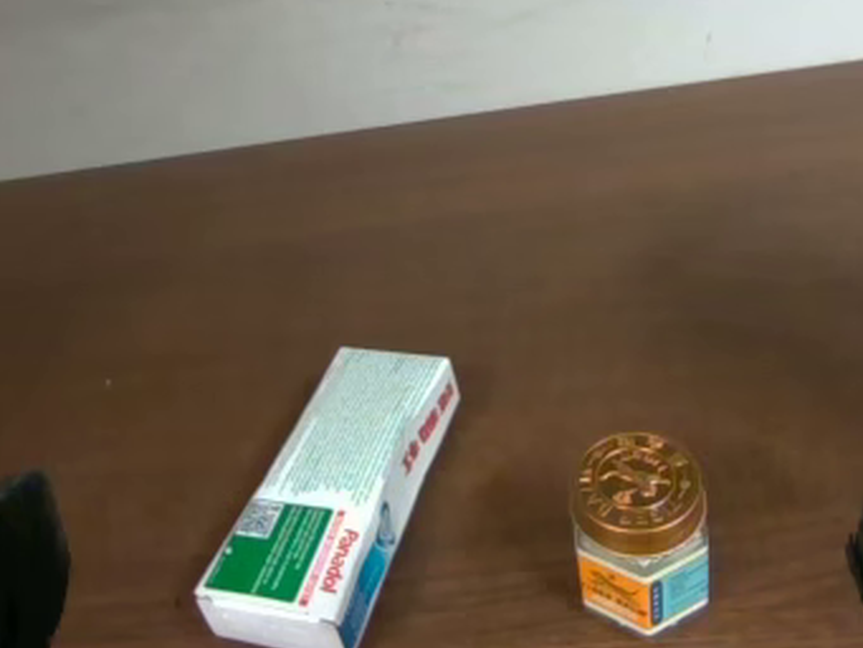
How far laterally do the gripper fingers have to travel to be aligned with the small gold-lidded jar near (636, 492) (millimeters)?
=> 49 mm right
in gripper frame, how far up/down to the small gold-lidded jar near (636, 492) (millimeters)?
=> 104 mm down
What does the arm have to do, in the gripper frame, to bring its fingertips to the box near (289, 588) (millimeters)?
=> 55 mm left, then 140 mm down, then 105 mm forward
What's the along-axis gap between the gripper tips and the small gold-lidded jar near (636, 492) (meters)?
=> 0.11 m
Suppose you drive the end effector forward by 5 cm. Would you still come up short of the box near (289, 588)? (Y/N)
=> Y
